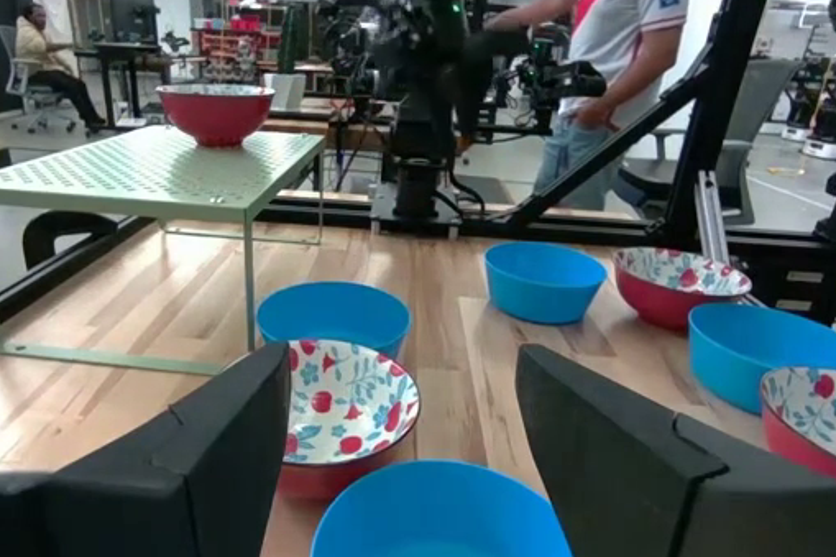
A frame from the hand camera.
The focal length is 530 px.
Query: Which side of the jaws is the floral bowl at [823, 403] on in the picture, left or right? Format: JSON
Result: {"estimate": "right"}
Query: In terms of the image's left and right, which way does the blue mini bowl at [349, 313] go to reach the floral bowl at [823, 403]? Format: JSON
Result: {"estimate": "right"}
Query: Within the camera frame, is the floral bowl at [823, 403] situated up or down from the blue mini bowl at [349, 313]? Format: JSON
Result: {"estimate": "down"}
